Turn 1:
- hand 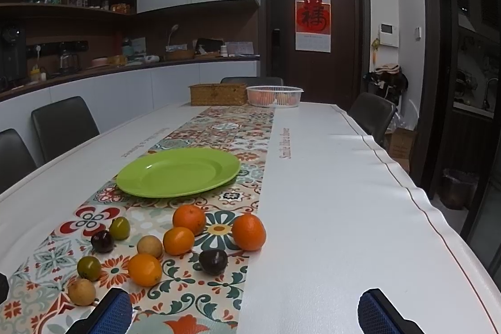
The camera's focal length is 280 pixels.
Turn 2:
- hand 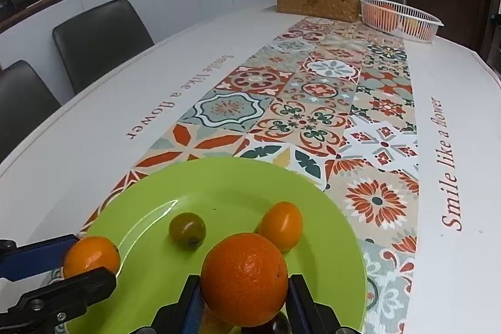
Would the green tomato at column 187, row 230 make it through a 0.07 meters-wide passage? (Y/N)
Y.
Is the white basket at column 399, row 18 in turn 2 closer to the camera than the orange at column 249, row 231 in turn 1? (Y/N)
N.
